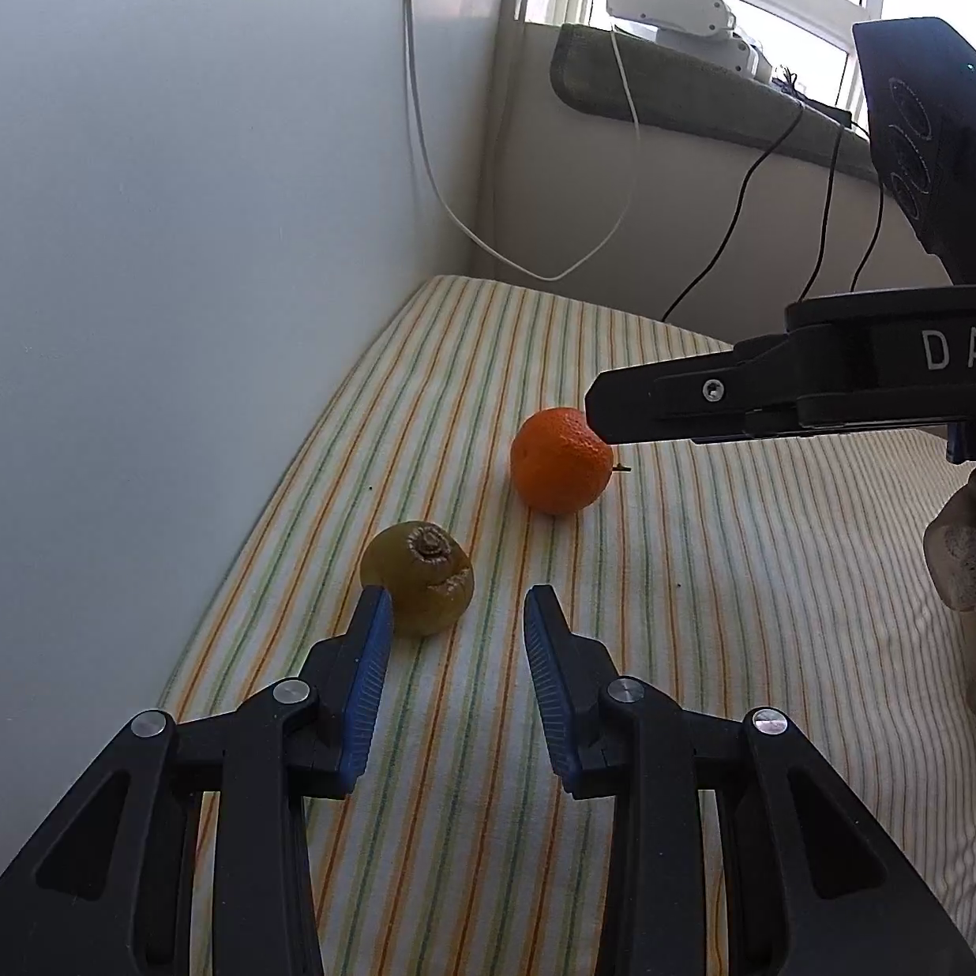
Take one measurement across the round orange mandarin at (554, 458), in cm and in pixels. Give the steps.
Physical size ≈ 3.7 cm
Opposite edges: (524, 421), (591, 504)
Size in the image = sqrt((591 - 524)^2 + (504 - 421)^2) = 107 px
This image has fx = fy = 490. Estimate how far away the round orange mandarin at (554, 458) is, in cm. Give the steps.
Distance from the camera = focal length * physical size / size in the image = 490 * 3.7 / 107 = 16.9 cm
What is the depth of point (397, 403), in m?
0.21
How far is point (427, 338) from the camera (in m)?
0.24
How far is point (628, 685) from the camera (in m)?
0.08
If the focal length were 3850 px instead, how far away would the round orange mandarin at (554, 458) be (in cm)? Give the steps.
Distance from the camera = focal length * physical size / size in the image = 3850 * 3.7 / 107 = 133.1 cm
